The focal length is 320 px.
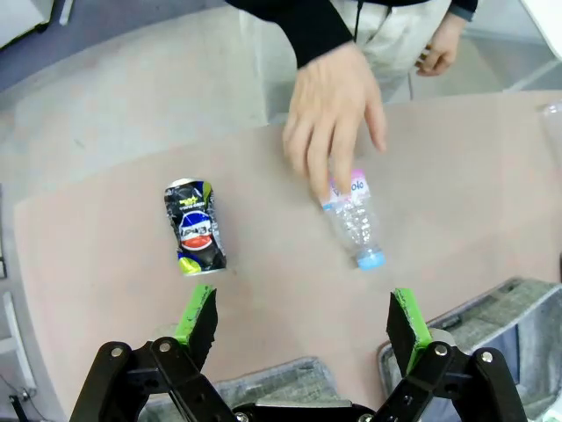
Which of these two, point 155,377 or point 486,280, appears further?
point 486,280

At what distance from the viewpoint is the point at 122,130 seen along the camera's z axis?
1298 millimetres

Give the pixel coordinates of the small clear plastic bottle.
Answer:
[353, 225]

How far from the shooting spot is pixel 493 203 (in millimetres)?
418

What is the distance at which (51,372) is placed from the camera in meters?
0.342

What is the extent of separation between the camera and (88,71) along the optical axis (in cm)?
133.0

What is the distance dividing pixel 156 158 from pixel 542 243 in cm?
62.8

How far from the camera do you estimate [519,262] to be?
41.0 centimetres

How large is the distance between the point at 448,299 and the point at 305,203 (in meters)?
0.244

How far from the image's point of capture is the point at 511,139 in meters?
0.436

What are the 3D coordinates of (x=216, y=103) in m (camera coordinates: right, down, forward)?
(-0.286, -0.500, 1.340)

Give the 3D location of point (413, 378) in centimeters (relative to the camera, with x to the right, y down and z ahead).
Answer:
(3.8, 4.7, 7.8)

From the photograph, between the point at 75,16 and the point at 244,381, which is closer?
the point at 244,381

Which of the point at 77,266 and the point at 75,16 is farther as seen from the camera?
the point at 75,16

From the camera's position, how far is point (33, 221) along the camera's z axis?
368 millimetres

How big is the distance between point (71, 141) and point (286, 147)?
1413 mm

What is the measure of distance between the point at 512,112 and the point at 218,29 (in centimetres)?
141.5

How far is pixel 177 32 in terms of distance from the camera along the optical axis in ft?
4.535
